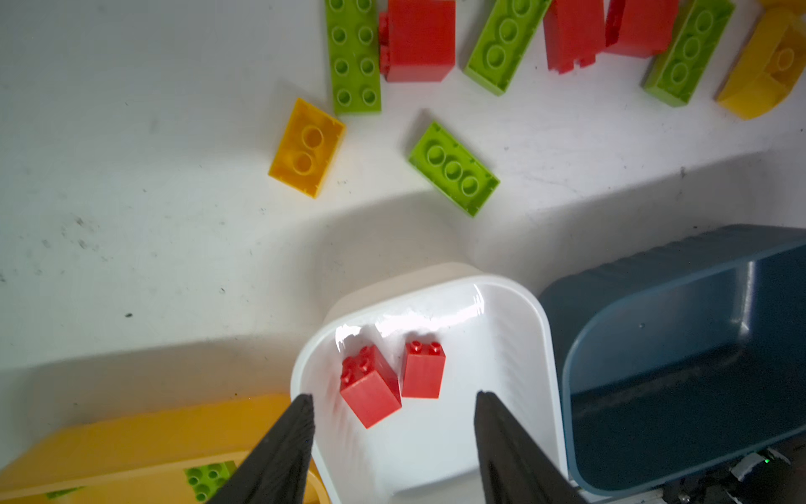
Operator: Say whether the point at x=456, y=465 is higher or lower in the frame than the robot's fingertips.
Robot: lower
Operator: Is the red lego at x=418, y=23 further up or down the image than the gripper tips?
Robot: up
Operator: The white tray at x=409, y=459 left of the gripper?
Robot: no
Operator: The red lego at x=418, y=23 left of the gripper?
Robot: no
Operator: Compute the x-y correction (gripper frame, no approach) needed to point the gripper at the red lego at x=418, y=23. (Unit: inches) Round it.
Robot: right by 1in and up by 5in
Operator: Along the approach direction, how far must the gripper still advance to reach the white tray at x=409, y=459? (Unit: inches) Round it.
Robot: 4in
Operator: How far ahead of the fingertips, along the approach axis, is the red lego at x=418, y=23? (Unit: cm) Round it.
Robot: 13cm
